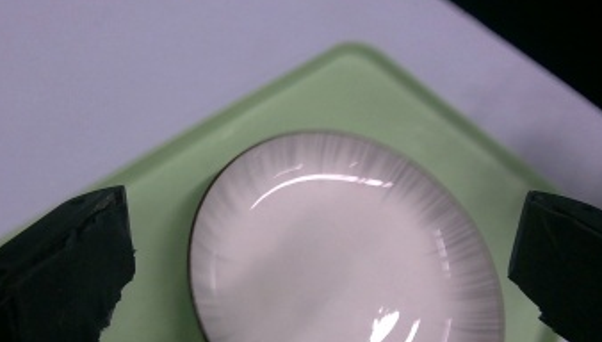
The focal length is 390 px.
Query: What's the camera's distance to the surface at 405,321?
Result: about 9.0 inches
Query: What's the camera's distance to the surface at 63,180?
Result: about 8.6 inches
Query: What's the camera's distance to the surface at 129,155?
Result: about 9.5 inches
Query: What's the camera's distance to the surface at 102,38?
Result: about 11.5 inches
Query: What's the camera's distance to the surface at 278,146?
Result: about 9.6 inches
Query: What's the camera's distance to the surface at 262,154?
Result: about 9.3 inches
